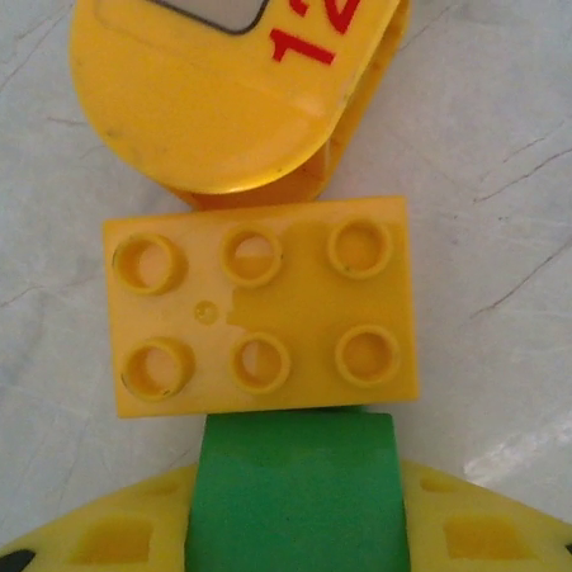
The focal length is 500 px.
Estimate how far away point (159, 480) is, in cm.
8.3
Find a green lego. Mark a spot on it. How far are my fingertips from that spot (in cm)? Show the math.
Where the fingertips would meet: pixel (297, 494), depth ~ 9.3 cm
Green lego: pixel (296, 526), depth ~ 6.8 cm
Forward = object depth - fingertip depth = 6.8 - 9.3 = -2.5 cm
Right of the fingertips ~ 0.0 cm
Down from the fingertips ~ -0.5 cm
Straight-line distance = sqrt(forward**2 + right**2 + down**2) = sqrt((-2.5)**2 + 0.0**2 + (-0.5)**2) = 2.5 cm
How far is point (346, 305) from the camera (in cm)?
7.4
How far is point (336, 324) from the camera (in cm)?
7.5
